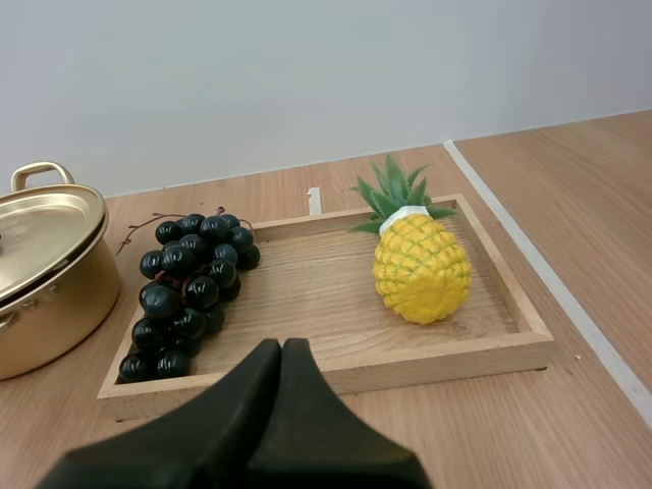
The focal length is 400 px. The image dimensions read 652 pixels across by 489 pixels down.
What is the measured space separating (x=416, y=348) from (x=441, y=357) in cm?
1.4

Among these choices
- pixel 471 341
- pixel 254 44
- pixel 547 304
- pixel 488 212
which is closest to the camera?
pixel 471 341

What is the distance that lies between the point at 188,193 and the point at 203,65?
14.4 centimetres

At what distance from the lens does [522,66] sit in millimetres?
422

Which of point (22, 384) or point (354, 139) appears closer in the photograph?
point (22, 384)

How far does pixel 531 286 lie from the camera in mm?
275

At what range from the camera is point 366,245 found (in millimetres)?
326

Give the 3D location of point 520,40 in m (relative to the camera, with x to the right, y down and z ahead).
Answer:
(0.199, -0.216, 0.405)

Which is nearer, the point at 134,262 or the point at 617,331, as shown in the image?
the point at 617,331

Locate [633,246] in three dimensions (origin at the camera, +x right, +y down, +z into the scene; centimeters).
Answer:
(22.7, -0.2, 29.2)

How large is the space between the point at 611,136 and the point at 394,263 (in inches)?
14.12

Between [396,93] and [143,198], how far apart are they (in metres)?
0.323

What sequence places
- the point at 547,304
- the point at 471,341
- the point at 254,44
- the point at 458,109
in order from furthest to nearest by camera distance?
the point at 458,109, the point at 254,44, the point at 547,304, the point at 471,341

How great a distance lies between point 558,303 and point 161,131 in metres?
0.425

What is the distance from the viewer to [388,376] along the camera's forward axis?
0.735ft

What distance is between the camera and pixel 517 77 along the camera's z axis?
0.430 metres

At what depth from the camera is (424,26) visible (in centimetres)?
39.3

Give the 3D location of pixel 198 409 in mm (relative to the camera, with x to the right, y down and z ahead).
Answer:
(-23, 29, 70)

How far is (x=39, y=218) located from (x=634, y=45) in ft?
1.945

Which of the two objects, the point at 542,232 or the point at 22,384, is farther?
the point at 542,232

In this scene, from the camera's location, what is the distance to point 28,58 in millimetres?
391

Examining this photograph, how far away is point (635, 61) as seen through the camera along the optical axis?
42.5 cm

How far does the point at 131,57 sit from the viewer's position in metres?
0.395
